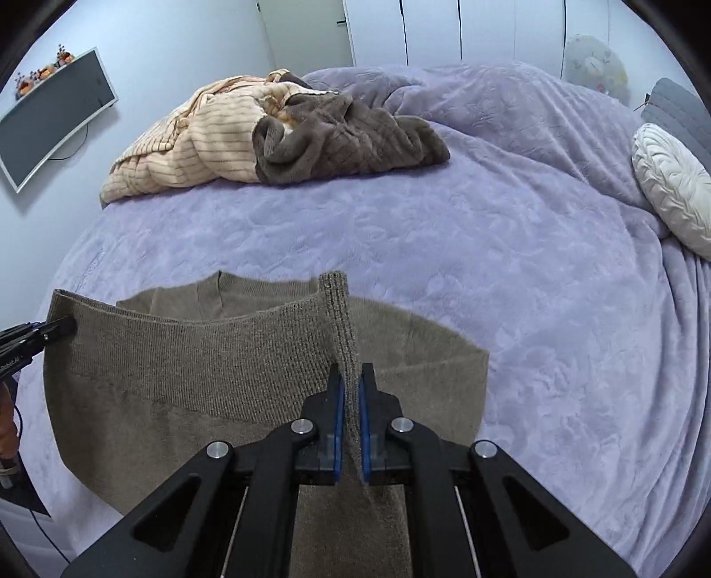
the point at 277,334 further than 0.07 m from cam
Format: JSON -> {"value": true}
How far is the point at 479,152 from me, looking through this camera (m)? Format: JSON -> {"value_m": 0.412}
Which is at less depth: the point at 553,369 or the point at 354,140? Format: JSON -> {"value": "point at 553,369"}
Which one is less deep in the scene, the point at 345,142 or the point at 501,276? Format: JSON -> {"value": "point at 501,276"}
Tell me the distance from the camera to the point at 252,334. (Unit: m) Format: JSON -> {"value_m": 0.162}
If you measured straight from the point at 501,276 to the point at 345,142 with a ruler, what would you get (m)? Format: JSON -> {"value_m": 0.290}
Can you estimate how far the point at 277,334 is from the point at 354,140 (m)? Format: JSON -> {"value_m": 0.342}
